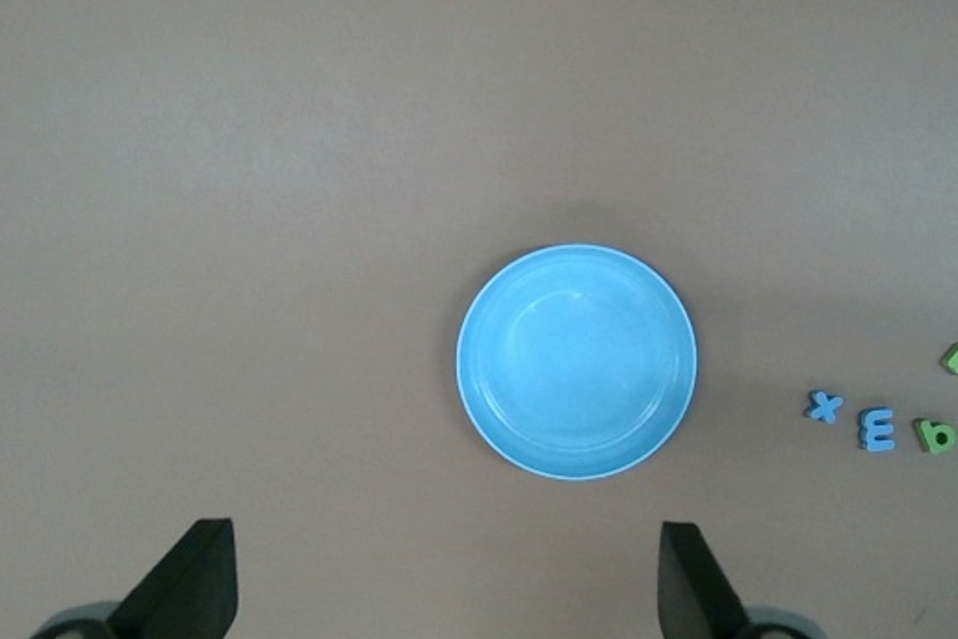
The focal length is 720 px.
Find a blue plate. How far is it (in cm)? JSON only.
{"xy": [578, 361], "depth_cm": 61.9}
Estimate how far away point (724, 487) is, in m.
0.632
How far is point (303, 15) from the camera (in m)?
0.600
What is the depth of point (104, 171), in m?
0.615
